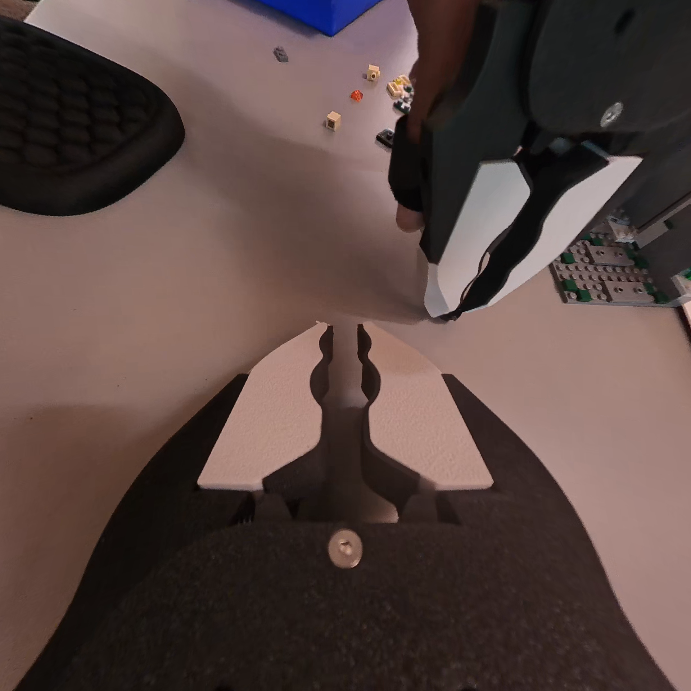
What's the as-the-crow-flies distance from the tall grey structure @ (665, 209) to the blue box @ (329, 14)?
1: 33 cm 2: 22 cm
Answer: 1
What is the Euclidean distance between the baseplate @ (605, 284) and pixel (443, 95)?
1: 56 cm 2: 12 cm 3: 33 cm 4: 20 cm
Answer: 4
Compute the depth of the blue box @ (329, 14) in camera coordinates.
1: 15 cm 2: 27 cm 3: 8 cm 4: 49 cm
Answer: 2
How far from the camera would you say pixel (270, 228) is?
1: 10 cm 2: 34 cm 3: 6 cm 4: 19 cm
Answer: 4
Does the baseplate @ (605, 284) or the orange stud @ (357, 95) sit farther from the camera?
1: the orange stud 2: the baseplate
Answer: 1
camera to the tall grey structure @ (665, 209) distance pls
1: 21 cm 2: 13 cm
Answer: 1
Roughly how far is pixel (588, 174) from the orange stud @ (357, 95) in the actual scene?
1: 7 cm 2: 4 cm 3: 23 cm 4: 13 cm
Answer: 3
What depth does the camera see pixel (433, 188) at?
1: 9 cm 2: 5 cm 3: 19 cm 4: 2 cm
Answer: 1
